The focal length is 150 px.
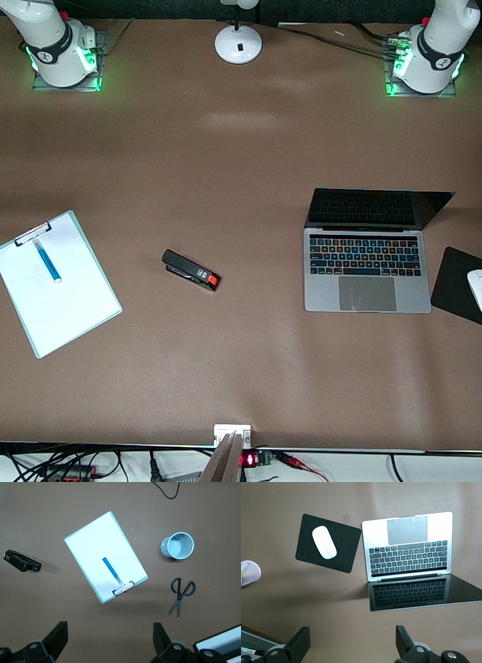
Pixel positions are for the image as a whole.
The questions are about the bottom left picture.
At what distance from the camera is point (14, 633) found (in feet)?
2.085

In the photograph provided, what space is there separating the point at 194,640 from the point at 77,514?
28.12 inches

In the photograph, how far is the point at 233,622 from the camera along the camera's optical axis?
59.9 centimetres

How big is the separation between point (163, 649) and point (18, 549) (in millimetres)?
688

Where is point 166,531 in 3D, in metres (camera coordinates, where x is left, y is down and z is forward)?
(-0.177, -0.164, 0.575)

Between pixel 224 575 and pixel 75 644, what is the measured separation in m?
0.686

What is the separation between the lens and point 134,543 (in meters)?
0.583

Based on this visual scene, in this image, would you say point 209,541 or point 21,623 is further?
point 21,623

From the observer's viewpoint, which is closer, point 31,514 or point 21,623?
point 31,514

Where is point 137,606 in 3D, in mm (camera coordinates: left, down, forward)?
(-66, 139, 607)

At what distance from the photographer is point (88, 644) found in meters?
0.630

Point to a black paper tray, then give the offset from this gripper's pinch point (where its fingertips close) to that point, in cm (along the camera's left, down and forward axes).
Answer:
(222, 644), offset (-42.1, 22.9, 42.5)

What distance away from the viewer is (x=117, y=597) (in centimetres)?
60.6

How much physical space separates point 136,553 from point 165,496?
248 millimetres

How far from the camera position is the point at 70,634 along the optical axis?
0.629 metres

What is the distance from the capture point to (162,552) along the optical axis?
574 mm

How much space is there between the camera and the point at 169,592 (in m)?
0.596
